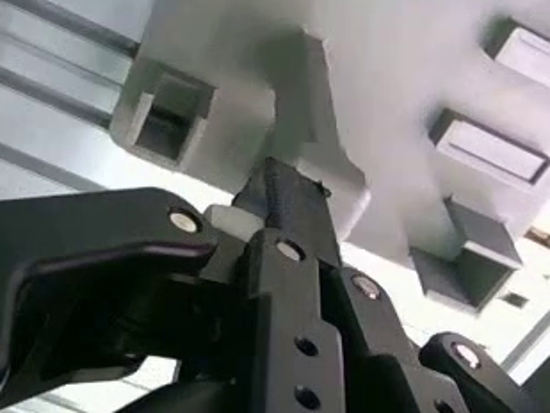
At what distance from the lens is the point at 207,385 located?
0.297 feet

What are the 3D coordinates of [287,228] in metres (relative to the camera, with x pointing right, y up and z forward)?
(0.002, -0.004, 0.137)

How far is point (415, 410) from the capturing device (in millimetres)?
93

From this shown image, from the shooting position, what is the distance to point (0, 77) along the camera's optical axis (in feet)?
1.11

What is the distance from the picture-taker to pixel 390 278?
1.301 ft

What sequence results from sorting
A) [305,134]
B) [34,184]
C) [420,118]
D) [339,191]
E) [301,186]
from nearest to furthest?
1. [301,186]
2. [339,191]
3. [305,134]
4. [420,118]
5. [34,184]

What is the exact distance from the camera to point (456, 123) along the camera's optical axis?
1.096 ft

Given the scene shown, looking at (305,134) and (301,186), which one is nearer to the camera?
(301,186)

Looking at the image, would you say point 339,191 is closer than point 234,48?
Yes

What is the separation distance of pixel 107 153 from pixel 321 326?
274 mm

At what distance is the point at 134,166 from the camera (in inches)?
14.27

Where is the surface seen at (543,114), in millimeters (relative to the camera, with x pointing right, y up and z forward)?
(127, 43, 343)

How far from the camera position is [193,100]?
1.072 feet

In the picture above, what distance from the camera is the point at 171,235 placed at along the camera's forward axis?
11.1cm

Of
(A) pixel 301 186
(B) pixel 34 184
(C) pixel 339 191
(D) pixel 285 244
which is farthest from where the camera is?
(B) pixel 34 184

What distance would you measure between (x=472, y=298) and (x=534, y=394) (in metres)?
1.33

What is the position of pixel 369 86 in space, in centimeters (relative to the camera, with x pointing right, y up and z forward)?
(4.4, 5.6, 33.5)

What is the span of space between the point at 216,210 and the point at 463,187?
0.25 m

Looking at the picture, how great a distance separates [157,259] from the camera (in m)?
0.11

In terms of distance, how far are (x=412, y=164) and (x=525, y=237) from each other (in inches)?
3.29

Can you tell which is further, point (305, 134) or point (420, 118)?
point (420, 118)

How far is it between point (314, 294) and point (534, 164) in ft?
0.87

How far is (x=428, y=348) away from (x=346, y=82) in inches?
8.85
